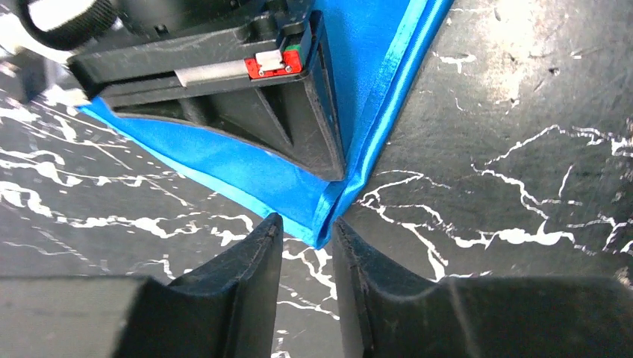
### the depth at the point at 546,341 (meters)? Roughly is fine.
About 0.03 m.

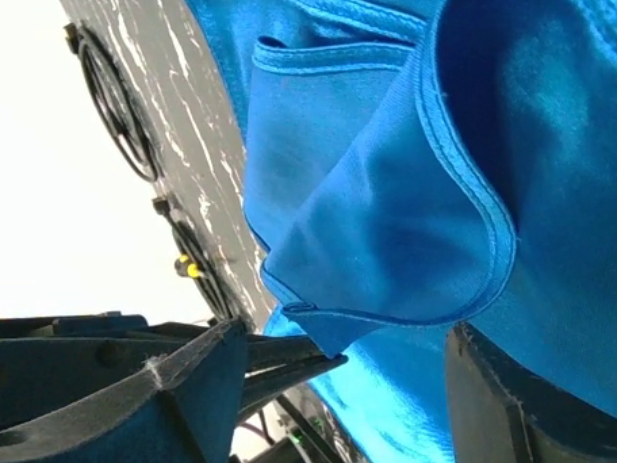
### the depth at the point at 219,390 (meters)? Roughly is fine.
About 0.12 m.

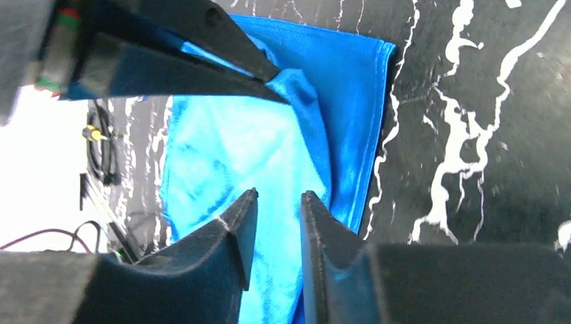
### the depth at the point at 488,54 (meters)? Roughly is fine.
About 0.15 m.

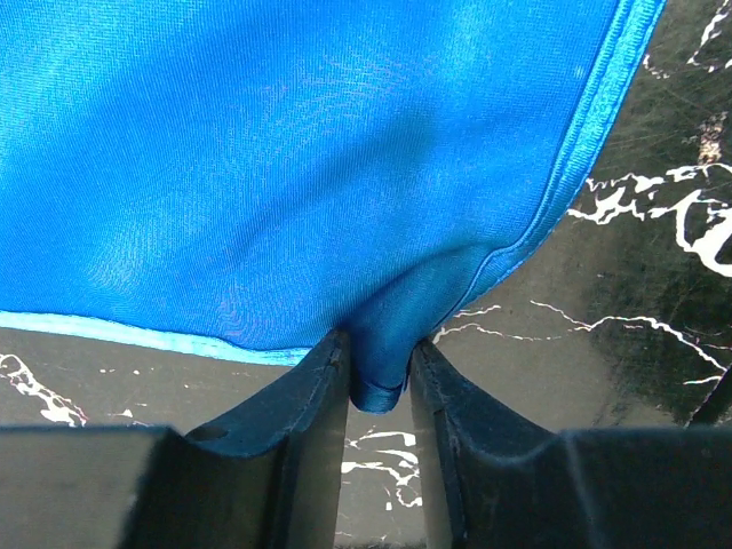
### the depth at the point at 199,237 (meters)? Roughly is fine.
About 0.13 m.

